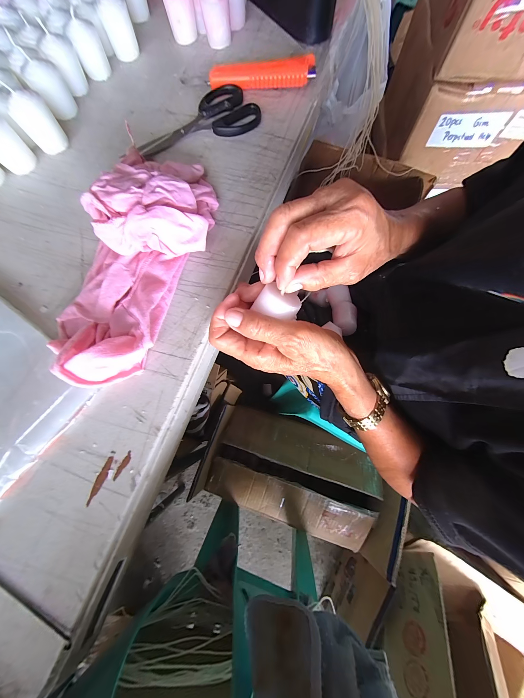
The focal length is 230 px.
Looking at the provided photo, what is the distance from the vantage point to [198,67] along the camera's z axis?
1.061 ft

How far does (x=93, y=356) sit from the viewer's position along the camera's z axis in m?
0.18

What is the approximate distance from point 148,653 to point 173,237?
51.8 centimetres

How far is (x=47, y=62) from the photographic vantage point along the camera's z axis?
0.27 meters

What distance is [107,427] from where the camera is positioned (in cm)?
19.2

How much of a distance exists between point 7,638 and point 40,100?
0.49 meters

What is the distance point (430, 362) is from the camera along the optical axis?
18.9 cm

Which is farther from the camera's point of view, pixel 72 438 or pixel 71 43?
pixel 71 43

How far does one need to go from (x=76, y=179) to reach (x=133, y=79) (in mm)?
191

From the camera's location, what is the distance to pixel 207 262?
237 millimetres

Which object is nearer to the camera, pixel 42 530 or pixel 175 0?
pixel 42 530

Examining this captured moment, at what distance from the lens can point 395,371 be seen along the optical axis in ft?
0.74

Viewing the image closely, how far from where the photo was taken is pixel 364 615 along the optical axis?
0.56m

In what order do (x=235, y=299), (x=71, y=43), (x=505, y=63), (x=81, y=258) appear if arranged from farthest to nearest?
1. (x=505, y=63)
2. (x=71, y=43)
3. (x=81, y=258)
4. (x=235, y=299)

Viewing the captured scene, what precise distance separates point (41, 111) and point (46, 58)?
3.10 inches

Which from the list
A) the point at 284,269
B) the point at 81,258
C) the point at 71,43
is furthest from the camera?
the point at 71,43

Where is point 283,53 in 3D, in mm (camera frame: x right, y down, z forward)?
(32, -432, 338)

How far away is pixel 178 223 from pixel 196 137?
161mm

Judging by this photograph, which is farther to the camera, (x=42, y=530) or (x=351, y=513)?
(x=351, y=513)

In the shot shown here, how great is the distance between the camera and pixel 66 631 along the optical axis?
0.511ft

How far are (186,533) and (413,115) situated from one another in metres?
1.43

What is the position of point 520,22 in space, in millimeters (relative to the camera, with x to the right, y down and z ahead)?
(451, -569, 403)

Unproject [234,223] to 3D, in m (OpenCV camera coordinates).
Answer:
(-0.030, -0.137, 0.252)
